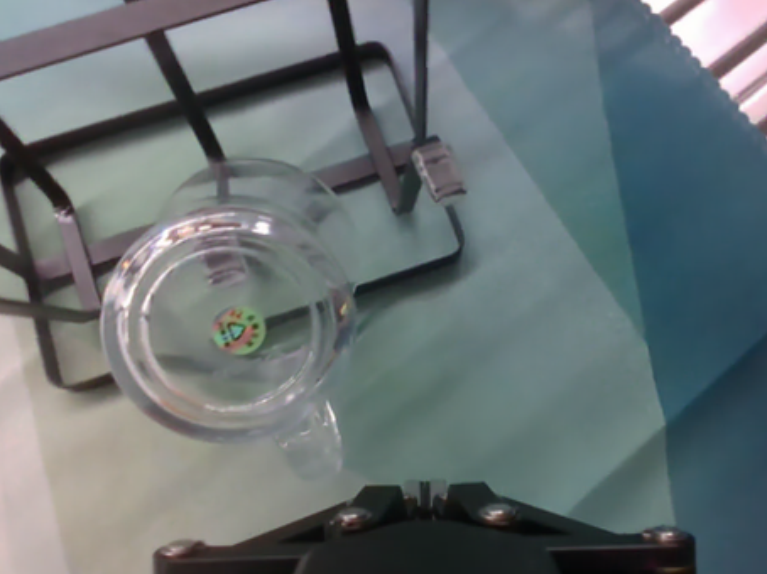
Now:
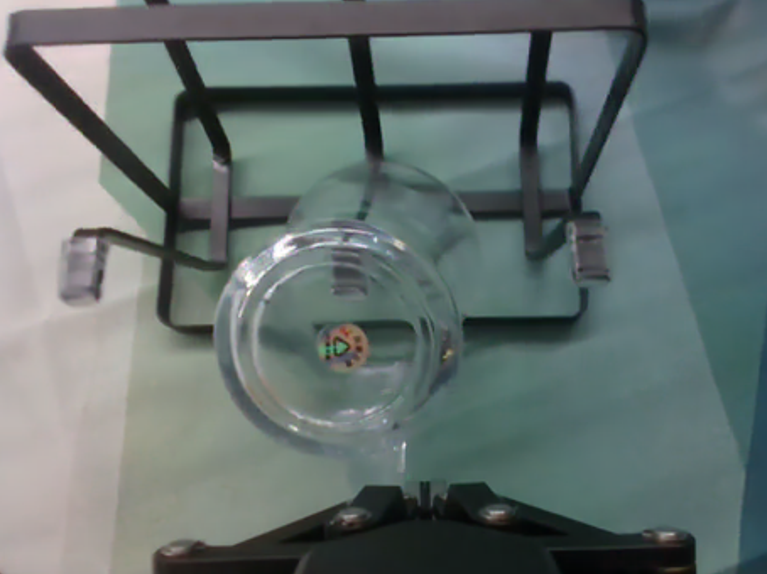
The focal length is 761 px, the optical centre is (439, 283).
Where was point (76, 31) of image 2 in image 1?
out of view
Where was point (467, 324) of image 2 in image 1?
[359, 292]
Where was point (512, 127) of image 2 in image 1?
[341, 97]
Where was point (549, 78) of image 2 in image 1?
[359, 40]
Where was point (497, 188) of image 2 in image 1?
[347, 157]
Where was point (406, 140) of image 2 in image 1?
[244, 140]
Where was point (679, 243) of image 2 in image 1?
[527, 159]
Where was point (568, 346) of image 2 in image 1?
[459, 283]
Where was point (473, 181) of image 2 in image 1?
[323, 158]
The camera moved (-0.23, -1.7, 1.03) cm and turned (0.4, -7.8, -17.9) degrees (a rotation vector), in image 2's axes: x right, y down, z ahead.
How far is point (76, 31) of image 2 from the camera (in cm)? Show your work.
Match in image 1: out of view, so can't triangulate
Depth by eye ≈ 21.8 cm
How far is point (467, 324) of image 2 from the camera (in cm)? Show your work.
Match in image 1: (359, 292)
Lens distortion: small
With the camera's turn undone = (359, 292) rotated by (-0.4, 7.8, 17.9) degrees = (462, 288)
Disparity in y = 288 - 324 = -36 px
Pixels from centre = 288 - 283 = 5 px
Depth = (focal length · move down - pixels from centre · move ahead) / disparity = (761 · (-1.7) - 5 · 1.03) / (-36) = (-1293.7 - 5.15) / (-36) = -1298.85 / (-36) = 36.1 cm
